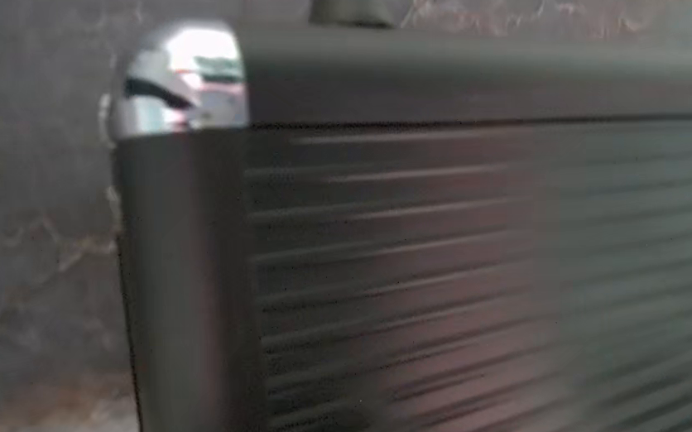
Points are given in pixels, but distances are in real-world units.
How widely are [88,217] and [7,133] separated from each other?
21 millimetres

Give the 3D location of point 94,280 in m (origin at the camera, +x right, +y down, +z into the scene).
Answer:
(-0.054, 0.013, 0.124)

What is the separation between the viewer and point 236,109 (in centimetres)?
7.0

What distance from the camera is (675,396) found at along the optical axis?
108mm

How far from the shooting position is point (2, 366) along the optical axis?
117 mm

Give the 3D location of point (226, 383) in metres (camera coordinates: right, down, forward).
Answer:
(-0.015, 0.020, 0.070)

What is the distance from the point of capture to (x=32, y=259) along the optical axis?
0.12 m

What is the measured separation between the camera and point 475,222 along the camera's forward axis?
0.284 ft

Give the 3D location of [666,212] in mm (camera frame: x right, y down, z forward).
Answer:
(65, -1, 109)

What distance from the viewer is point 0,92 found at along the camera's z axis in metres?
0.12

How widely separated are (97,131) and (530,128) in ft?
0.30

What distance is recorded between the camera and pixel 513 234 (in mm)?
90

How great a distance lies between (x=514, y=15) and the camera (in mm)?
171

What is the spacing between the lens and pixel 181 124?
0.07 meters
